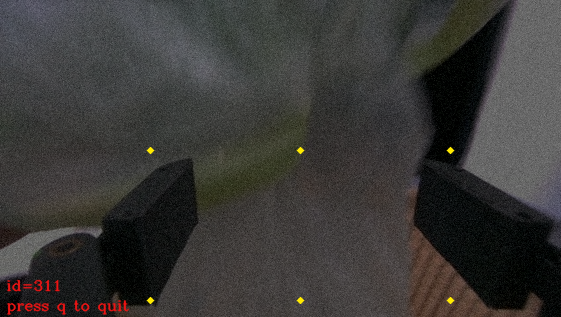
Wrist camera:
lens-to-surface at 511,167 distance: 1.6 meters
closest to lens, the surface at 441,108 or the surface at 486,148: The surface at 441,108
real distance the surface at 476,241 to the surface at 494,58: 1.9 meters
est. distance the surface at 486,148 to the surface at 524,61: 0.5 meters
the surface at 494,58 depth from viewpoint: 1.5 meters
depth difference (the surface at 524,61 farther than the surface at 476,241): 1.3 meters
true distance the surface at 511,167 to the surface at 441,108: 0.6 meters
